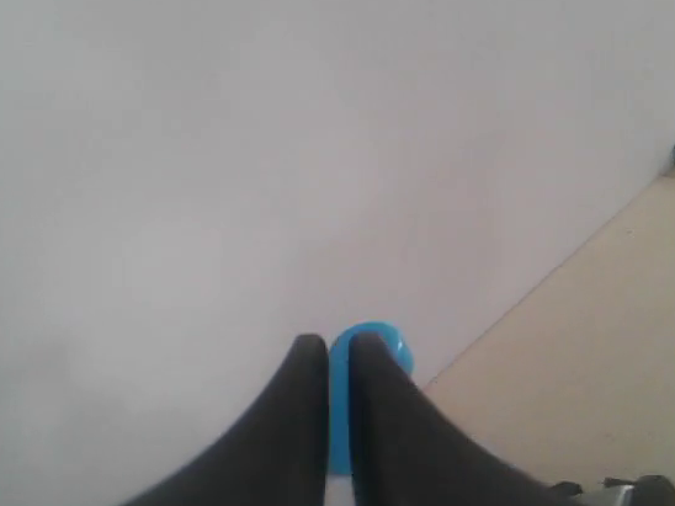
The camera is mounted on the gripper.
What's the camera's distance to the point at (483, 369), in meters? The depth is 0.532 meters.
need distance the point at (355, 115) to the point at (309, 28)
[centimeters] That's roughly 6.6 centimeters.
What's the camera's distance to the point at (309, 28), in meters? I'd say 0.350 meters.
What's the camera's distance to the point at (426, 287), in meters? Close to 0.495 meters.
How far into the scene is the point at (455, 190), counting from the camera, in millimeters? About 478 millimeters from the camera.
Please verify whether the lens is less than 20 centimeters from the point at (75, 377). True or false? false
